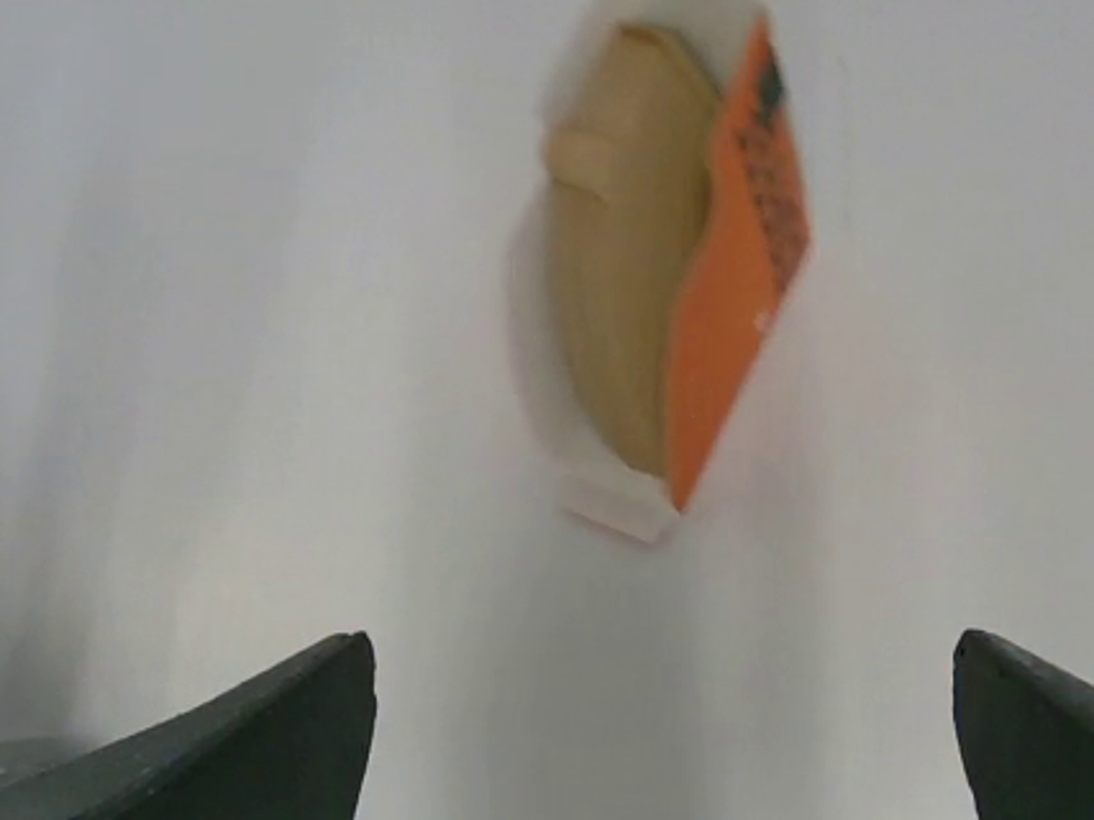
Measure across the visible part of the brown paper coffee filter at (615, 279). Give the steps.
Real size: about 13.8 cm
Edge pixels: (599, 431), (644, 26)
Size in the image = sqrt((644 - 599)^2 + (431 - 26)^2) = 407 px
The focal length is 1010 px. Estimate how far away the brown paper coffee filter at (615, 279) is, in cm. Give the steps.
Depth = focal length * real size / size in the image = 1010 * 13.8 / 407 = 34.2 cm
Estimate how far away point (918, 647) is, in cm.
36.6
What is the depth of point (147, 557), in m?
0.418
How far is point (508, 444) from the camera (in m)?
0.410
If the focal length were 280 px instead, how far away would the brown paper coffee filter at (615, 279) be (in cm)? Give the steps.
Depth = focal length * real size / size in the image = 280 * 13.8 / 407 = 9.5 cm
